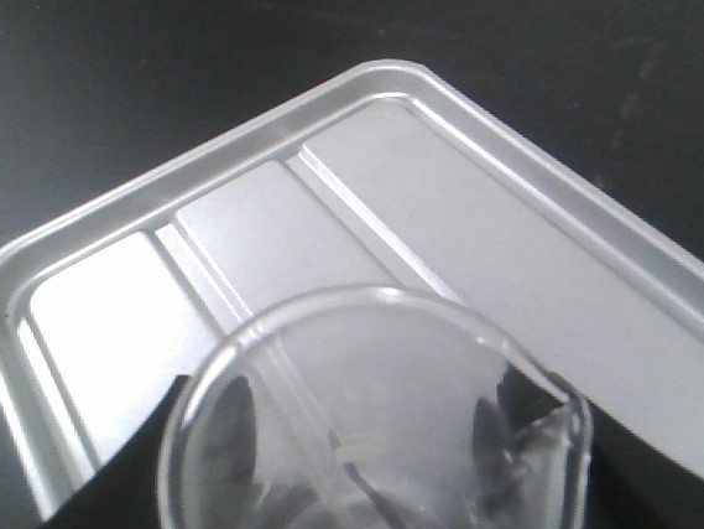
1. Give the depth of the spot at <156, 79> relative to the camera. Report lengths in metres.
0.217 metres
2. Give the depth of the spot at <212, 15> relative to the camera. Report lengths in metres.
0.241 metres
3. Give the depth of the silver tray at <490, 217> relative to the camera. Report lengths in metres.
0.162 metres
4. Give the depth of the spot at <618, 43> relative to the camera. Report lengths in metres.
0.209 metres
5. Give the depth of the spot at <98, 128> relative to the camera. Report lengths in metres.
0.203 metres
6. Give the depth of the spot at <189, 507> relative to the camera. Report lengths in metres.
0.083 metres
